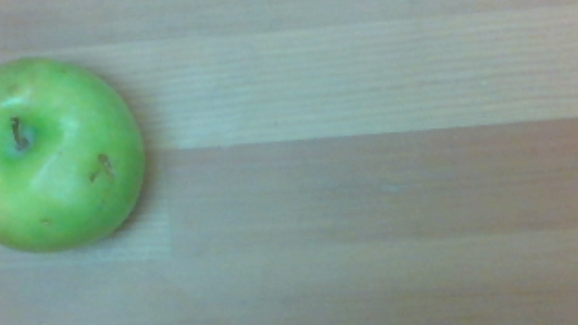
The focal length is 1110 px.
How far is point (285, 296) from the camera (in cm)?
39.9
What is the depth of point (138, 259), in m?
0.40
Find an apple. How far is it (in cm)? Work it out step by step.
Pixel: (44, 155)
Edges: (45, 59), (45, 250)
Apparent span = 250 − 59 = 191 px
Real span ≈ 6.4 cm
Depth = focal length × real span ÷ apparent span = 1110 × 6.4 ÷ 191 = 37.2 cm
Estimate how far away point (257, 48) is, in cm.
40.2
